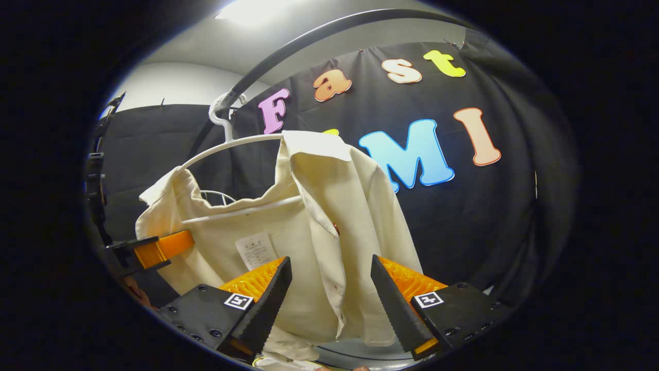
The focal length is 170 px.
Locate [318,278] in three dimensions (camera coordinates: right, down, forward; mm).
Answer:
(-17, 138, 195)

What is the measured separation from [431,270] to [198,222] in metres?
0.890

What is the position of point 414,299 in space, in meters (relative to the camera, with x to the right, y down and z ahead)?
(0.045, 0.067, 0.061)

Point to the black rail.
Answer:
[283, 53]

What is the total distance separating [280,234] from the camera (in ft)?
0.675

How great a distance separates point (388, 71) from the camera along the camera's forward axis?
1.938ft

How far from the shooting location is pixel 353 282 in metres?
0.177

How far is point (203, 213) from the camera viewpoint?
168mm

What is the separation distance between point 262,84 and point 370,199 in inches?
117.87

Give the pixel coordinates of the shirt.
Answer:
(319, 206)

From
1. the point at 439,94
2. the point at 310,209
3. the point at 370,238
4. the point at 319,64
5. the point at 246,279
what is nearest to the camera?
the point at 246,279

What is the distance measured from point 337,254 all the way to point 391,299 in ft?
0.263

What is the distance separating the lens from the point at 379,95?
24.75 inches

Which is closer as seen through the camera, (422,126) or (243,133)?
(422,126)

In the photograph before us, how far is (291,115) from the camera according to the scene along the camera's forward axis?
2.707 feet

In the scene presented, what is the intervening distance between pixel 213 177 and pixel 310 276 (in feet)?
3.351

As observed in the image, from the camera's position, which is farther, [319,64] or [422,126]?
[319,64]

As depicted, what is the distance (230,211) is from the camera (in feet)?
0.576

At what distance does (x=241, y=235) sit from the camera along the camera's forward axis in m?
0.191
